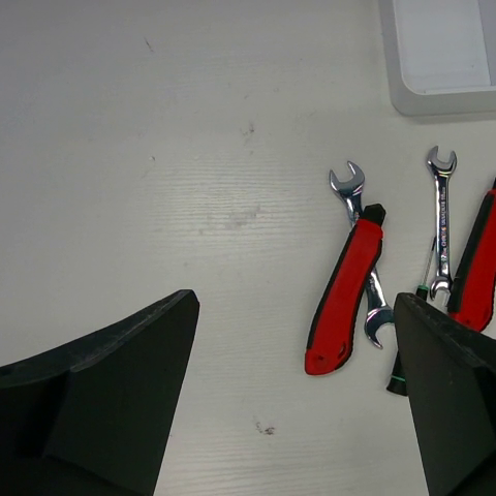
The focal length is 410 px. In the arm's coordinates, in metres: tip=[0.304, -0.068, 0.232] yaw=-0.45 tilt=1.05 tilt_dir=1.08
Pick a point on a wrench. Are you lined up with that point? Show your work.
Wrench: pixel (347, 186)
Going straight down, the gripper lands at: (288, 313)
Gap right in the picture ≈ 0.053 m
Gap up in the picture ≈ 0.117 m
Picture right, in the arm's axes = (cos(yaw), sin(yaw)) = (cos(-0.45), sin(-0.45)) = (0.900, -0.435)
Picture up, in the arm's axes = (-sin(yaw), cos(yaw)) = (0.435, 0.900)
Move = gap right × picture right + gap up × picture up = 0.053 × (0.900, -0.435) + 0.117 × (0.435, 0.900) = (0.099, 0.082) m
Goal = tip + move = (0.304, -0.068) + (0.099, 0.082) = (0.403, 0.014) m
Length of the move = √(0.099² + 0.082²) = 0.129 m
Lined up (within 0.02 m)? 0.129 ≥ 0.02, so no
